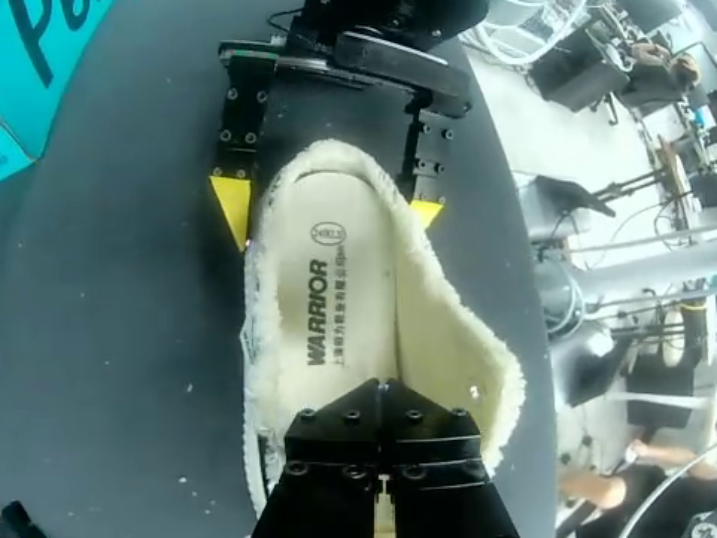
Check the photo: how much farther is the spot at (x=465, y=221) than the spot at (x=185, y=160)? ~2.2 inches.
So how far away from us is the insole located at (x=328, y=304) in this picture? ~5.9 inches.
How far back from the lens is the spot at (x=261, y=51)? ~4.6 inches.
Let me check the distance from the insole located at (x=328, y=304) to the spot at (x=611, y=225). ~81.3 inches.
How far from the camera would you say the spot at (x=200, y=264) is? ~6.2 inches.
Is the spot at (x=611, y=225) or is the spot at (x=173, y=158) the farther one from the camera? The spot at (x=611, y=225).
